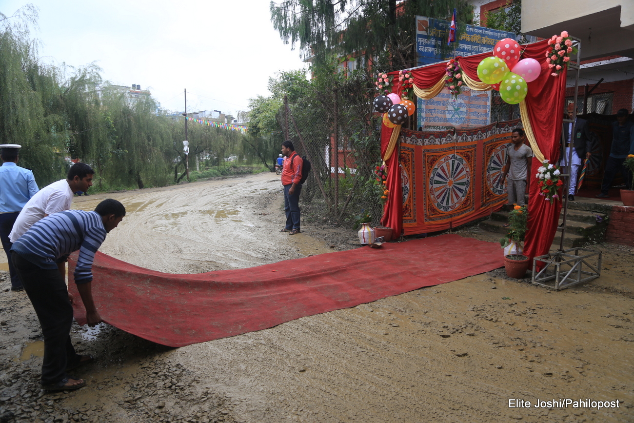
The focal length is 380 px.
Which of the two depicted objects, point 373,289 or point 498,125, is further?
point 498,125

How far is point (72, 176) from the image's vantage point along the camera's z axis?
3545 mm

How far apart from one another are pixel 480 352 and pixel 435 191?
480cm

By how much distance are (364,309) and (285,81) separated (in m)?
16.2

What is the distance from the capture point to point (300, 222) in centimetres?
888

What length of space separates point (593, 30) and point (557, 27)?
1.13 m

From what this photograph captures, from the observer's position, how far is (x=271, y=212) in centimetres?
1132

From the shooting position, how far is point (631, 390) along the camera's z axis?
2.67m

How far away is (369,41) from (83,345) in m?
8.32

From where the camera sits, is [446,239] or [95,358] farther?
[446,239]

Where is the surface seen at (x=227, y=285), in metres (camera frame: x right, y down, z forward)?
(-1.05, 0.88, 4.55)

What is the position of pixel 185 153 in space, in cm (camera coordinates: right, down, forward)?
(-928, -408, 2708)

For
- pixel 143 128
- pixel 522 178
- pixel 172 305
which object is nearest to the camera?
pixel 172 305

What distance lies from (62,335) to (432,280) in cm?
413

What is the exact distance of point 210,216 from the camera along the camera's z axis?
1076cm

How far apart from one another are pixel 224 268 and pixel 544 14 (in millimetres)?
8203

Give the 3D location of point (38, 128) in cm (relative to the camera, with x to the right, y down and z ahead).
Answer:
(-1016, -302, 1402)

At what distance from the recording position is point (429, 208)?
25.2 feet

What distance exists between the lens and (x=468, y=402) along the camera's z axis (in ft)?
8.52

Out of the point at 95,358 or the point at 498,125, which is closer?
the point at 95,358

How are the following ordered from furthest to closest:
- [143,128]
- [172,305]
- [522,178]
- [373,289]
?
[143,128] → [522,178] → [373,289] → [172,305]

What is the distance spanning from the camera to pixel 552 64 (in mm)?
4914

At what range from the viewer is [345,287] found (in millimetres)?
4891
